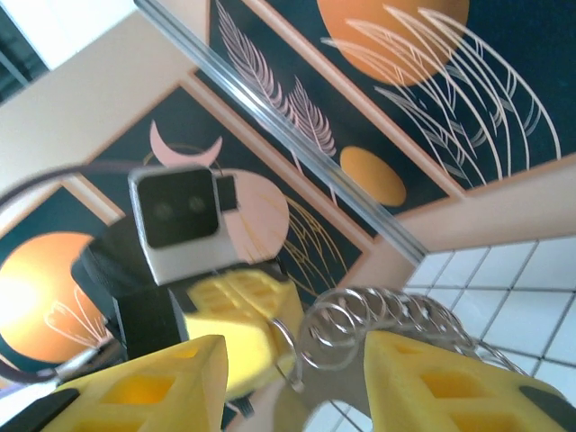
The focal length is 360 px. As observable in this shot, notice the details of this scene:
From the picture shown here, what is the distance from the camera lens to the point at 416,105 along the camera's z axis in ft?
1.83

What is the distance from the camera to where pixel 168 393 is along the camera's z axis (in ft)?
0.21

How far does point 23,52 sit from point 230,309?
131.53 inches

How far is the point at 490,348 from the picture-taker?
1.559ft

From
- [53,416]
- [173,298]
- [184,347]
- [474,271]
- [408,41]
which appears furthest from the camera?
[474,271]

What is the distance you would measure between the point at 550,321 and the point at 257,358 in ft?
1.51

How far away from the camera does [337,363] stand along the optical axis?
12.6cm

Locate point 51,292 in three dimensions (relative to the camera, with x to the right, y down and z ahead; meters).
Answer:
(-0.480, 0.147, 0.717)

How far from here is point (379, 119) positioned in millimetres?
642

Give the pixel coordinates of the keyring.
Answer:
(387, 319)

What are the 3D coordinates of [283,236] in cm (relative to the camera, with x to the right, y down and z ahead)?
(-1.1, 3.9, 84.8)

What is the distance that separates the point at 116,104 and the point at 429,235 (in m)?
0.78

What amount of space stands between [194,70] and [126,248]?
0.73 meters

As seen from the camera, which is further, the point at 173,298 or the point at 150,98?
the point at 150,98

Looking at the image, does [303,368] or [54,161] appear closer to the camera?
[303,368]

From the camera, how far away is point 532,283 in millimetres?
504

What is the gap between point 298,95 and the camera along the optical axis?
75.4cm

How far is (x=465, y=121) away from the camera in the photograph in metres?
0.52
